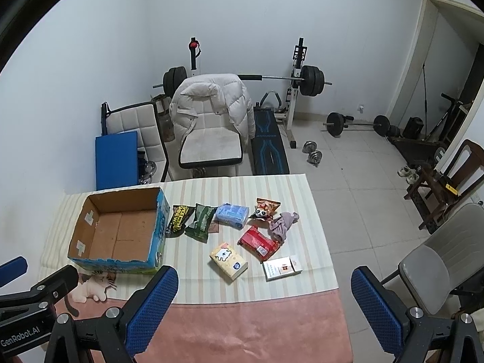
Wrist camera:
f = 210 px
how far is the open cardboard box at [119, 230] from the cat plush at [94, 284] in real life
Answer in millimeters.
225 mm
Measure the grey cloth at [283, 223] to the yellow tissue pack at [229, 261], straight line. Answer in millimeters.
204 mm
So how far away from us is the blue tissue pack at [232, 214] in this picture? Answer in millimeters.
668 mm
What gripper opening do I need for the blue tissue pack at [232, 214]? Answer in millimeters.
73 mm
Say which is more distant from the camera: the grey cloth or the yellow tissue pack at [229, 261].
the grey cloth
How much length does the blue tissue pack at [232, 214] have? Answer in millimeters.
109 mm
